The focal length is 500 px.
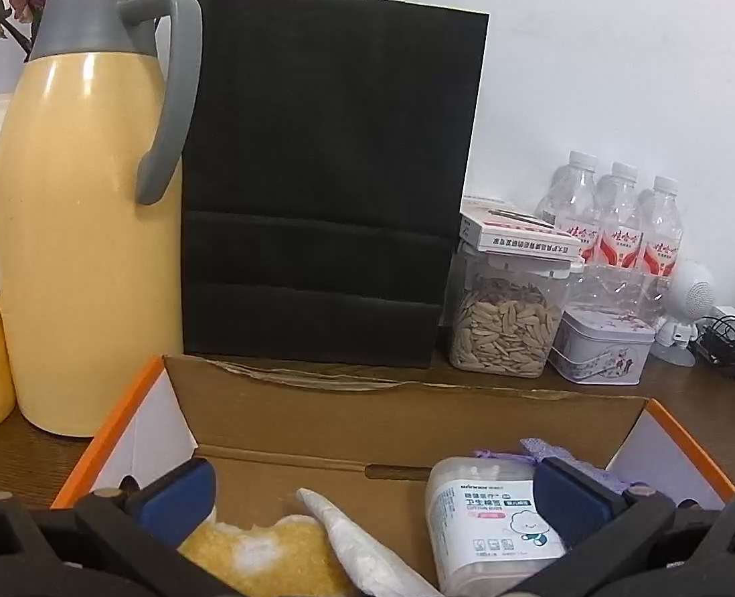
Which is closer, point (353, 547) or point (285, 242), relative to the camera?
point (353, 547)

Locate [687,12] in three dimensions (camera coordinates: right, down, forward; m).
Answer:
(0.413, -0.386, 0.474)

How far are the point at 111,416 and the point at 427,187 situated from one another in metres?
0.304

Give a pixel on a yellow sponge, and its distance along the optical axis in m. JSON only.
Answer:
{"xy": [262, 561], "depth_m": 0.166}

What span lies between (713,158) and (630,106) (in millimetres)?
163

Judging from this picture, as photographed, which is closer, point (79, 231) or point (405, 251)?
point (79, 231)

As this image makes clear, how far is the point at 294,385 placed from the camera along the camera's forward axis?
287 mm

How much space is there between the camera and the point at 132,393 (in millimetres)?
233

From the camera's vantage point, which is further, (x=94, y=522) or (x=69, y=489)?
(x=69, y=489)

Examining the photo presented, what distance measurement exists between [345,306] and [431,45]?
0.782ft

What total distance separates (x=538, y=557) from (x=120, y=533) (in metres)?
0.192

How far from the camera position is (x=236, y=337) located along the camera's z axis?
1.453ft

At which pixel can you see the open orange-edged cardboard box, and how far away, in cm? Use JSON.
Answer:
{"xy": [412, 421], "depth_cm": 30.0}

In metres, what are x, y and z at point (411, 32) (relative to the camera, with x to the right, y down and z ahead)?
(0.035, -0.221, 0.371)

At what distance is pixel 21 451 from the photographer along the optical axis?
26.7 centimetres

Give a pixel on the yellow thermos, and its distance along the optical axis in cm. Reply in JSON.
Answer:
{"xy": [91, 227], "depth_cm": 25.9}

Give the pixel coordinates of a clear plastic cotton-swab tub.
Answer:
(486,531)

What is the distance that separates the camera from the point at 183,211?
1.330 ft

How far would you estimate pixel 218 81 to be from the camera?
0.377 meters

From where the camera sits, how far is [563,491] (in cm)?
11.5

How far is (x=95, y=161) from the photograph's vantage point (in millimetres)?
249
